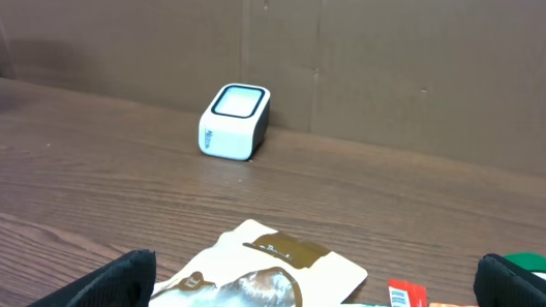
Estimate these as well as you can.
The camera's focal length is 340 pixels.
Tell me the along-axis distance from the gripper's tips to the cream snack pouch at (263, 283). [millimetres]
138 millimetres
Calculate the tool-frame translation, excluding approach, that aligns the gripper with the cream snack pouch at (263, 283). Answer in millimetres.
left by 46 millimetres and down by 153 millimetres
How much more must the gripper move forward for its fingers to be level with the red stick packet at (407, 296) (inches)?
5.1 inches
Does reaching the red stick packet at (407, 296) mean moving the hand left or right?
right
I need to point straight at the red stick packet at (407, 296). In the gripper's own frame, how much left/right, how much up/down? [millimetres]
right by 75 millimetres and down by 157 millimetres
